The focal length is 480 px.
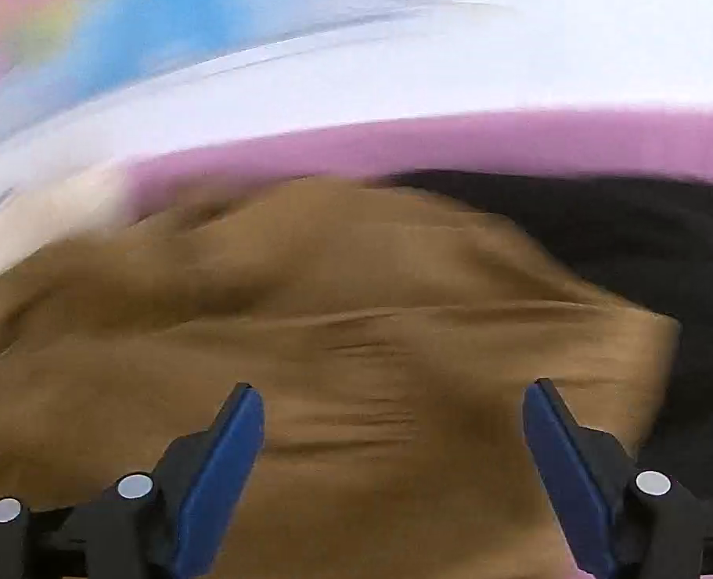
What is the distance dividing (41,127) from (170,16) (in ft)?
0.978

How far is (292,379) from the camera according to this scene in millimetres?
250

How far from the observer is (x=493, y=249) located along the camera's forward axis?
280mm

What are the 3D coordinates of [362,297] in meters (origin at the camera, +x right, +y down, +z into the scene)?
(0.004, 0.005, 0.284)

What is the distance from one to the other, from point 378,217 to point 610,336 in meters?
0.167

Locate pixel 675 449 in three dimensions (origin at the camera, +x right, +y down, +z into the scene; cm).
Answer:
(14.8, 7.8, 18.3)

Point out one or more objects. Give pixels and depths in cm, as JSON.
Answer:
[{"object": "pink sheet", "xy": [469, 153], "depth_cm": 35.5}, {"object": "dark garment", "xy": [703, 271], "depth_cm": 24.0}]

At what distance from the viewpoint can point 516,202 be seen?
328 millimetres

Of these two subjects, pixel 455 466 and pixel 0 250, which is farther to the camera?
pixel 0 250

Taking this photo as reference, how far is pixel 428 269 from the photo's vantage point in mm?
281

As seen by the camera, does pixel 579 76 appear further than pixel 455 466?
Yes

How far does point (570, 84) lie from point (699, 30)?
0.346 ft

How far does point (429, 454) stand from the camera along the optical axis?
209 millimetres

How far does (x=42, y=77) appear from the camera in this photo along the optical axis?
1.470ft

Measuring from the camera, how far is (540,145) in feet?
1.081

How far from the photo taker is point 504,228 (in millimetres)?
304

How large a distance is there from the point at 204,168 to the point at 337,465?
342mm

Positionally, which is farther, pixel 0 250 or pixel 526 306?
pixel 0 250
